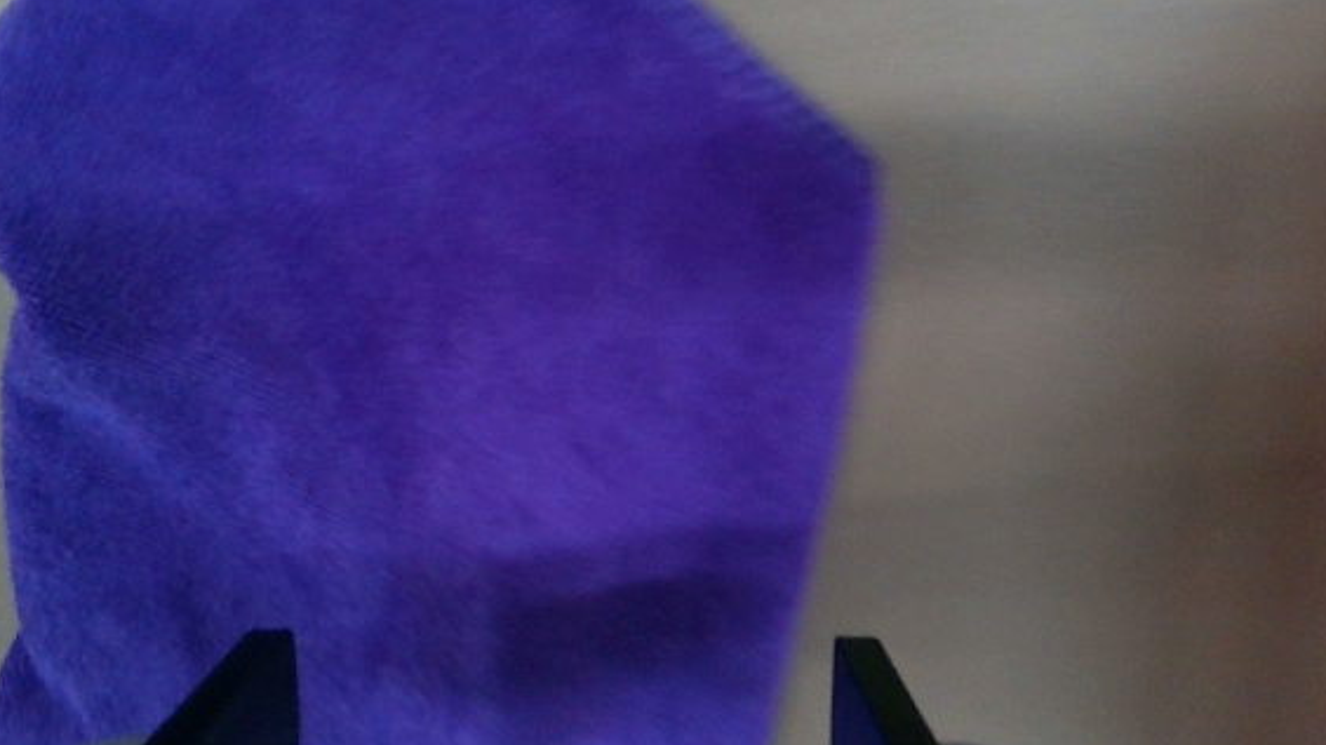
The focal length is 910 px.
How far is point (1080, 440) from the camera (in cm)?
18.3
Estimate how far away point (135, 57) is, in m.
0.159
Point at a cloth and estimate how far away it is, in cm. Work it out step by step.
Location: (436, 271)
Edges: (6, 367), (845, 387)
Span in the image = √((845 − 6)² + (387 − 367)²) = 839 px
True span ≈ 15.6 cm
Distance from the camera = focal length × true span / span in the image = 910 × 15.6 / 839 = 16.9 cm
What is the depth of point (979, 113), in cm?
16.5
